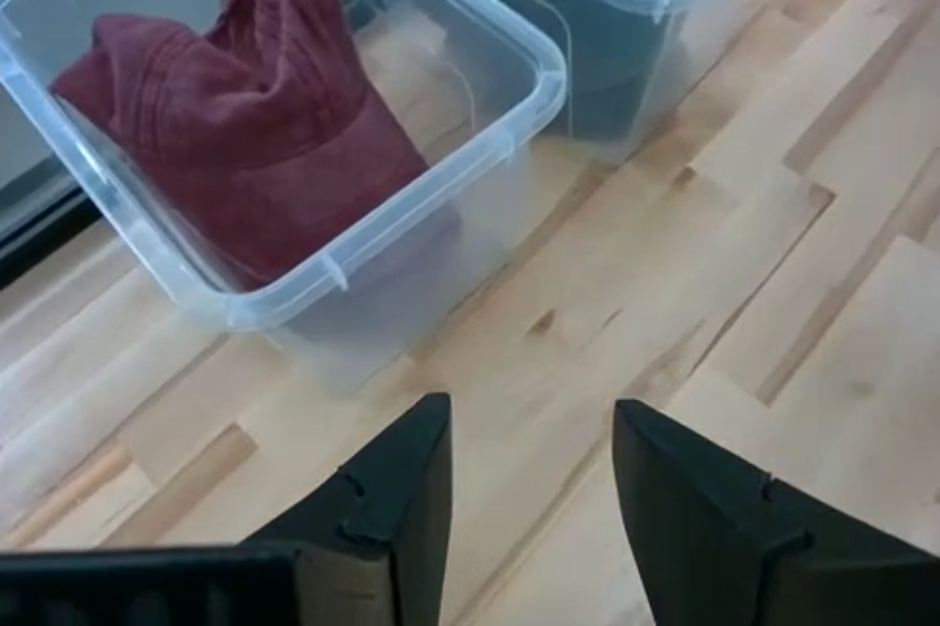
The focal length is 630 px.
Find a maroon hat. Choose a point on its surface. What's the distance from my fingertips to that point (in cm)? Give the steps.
Where the fingertips would meet: pixel (541, 425), depth ≈ 11.0 cm
Maroon hat: pixel (242, 113), depth ≈ 30.1 cm
Ahead = object depth − fingertip depth = 30.1 − 11.0 = 19.1 cm
Right of the fingertips ≈ -12.6 cm
Down from the fingertips ≈ -11.7 cm
Distance = √(ahead² + right² + down²) = √(19.1² + (-12.6)² + (-11.7)²) = 25.7 cm
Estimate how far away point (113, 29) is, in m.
0.306
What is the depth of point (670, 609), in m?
0.084
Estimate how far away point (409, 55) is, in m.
0.480
